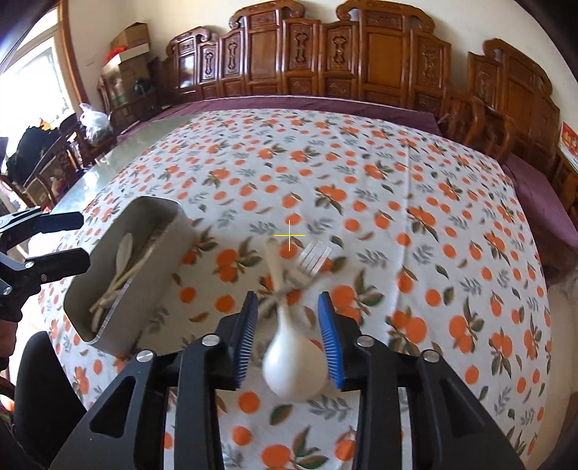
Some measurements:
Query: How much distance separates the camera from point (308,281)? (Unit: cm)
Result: About 23.1 cm.
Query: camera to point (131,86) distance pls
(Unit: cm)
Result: About 114.8 cm.
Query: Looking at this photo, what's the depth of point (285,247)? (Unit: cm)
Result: About 26.2 cm.
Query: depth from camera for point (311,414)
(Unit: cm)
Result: About 14.9 cm.
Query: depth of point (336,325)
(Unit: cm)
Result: About 9.0 cm.
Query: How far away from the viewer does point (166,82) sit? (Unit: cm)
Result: About 134.4 cm.
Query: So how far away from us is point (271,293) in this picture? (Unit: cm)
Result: About 22.7 cm.
